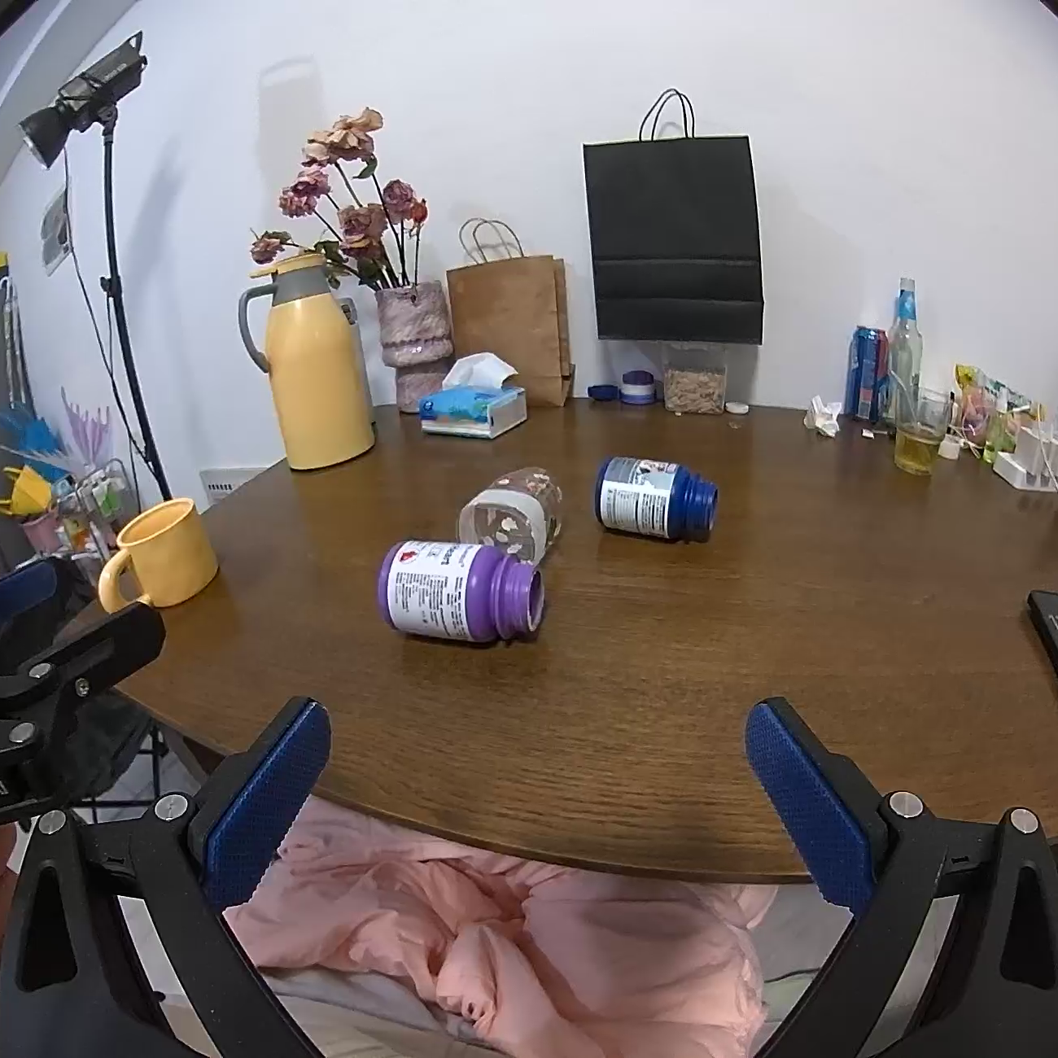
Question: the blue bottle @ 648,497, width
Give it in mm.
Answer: About 63 millimeters.

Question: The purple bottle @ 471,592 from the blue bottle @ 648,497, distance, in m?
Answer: About 0.176 meters.

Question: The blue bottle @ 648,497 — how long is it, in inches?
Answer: About 4.0 inches.

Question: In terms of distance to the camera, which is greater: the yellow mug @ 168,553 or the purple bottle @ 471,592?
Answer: The yellow mug.

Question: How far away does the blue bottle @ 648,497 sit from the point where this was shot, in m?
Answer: About 0.396 meters.

